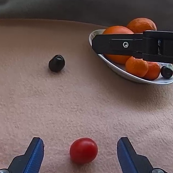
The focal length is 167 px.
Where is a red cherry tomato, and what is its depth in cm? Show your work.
Pixel: (84, 150)
Edges: (69, 155), (97, 146)
Size in pixels = √((97 - 69)² + (155 - 146)²) = 29 px
Real size ≈ 2.6 cm
Depth = focal length × real size / size in pixels = 167 × 2.6 / 29 = 15.0 cm
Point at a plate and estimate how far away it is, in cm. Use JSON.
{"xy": [122, 72], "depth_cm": 23.1}
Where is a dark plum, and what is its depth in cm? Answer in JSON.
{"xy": [56, 62], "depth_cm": 22.8}
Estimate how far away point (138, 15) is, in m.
0.375
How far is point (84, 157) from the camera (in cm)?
13.8
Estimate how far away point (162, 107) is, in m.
0.243
